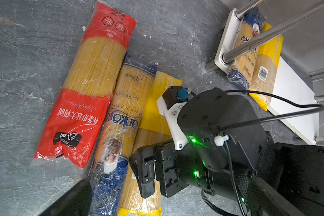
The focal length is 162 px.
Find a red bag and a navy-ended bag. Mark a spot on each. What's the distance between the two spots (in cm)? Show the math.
Red bag: pixel (89, 79), depth ~ 28.2 cm
Navy-ended bag: pixel (124, 114), depth ~ 29.8 cm
Offset across the image ~ 8.1 cm
Depth offset = 29.8 - 28.2 = 1.6 cm
Total distance = sqrt(offset across the image**2 + depth offset**2) = sqrt(8.1**2 + 1.6**2) = 8.3 cm
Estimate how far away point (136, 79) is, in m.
0.322
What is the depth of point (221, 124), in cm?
13.4
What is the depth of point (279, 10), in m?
0.582
